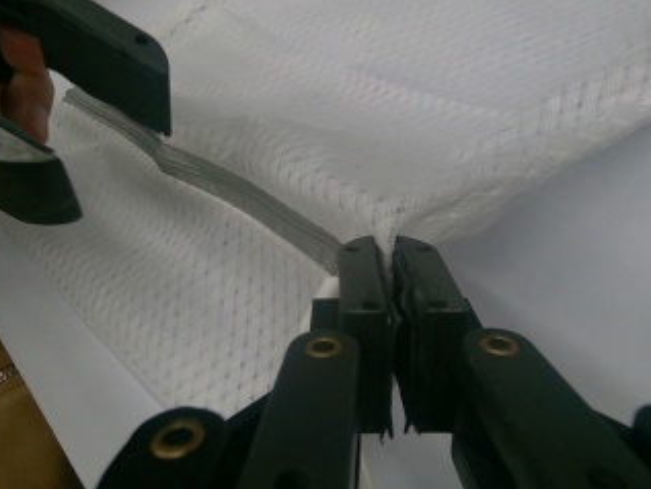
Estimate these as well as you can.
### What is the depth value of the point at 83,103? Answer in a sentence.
Looking through the camera, the point at 83,103 is about 10.0 inches away.

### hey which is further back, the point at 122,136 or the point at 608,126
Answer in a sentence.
Between the point at 608,126 and the point at 122,136, the one that lies farther from the camera is the point at 122,136.

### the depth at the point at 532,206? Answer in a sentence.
The point at 532,206 is at a depth of 6.5 inches.

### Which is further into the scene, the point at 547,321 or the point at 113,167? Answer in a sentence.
From the camera's viewpoint, the farther of the point at 547,321 and the point at 113,167 is the point at 113,167.

